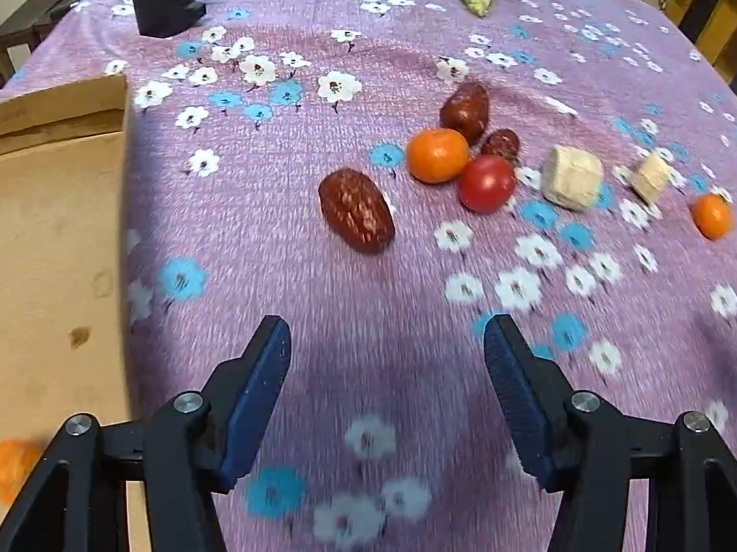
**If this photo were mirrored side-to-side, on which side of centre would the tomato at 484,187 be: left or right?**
left

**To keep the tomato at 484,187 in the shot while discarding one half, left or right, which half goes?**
left

